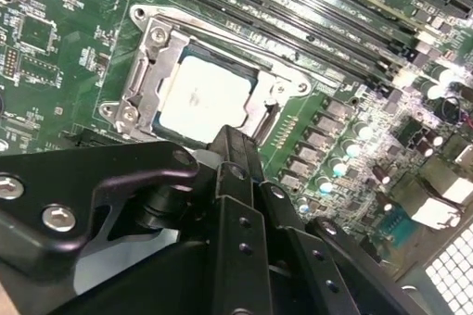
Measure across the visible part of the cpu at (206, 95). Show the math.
Actual size ~ 4.3 cm
Edge pixels: (188, 136), (220, 67)
Size in the image = sqrt((220 - 188)**2 + (136 - 67)**2) = 76 px
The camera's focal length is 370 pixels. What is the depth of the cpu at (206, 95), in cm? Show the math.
Distance from the camera = focal length * actual size / size in the image = 370 * 4.3 / 76 = 20.9 cm
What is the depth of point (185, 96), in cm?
19.9
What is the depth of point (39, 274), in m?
0.07
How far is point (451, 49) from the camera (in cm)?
19.7
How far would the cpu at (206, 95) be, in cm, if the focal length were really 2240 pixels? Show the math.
Distance from the camera = focal length * actual size / size in the image = 2240 * 4.3 / 76 = 126.7 cm
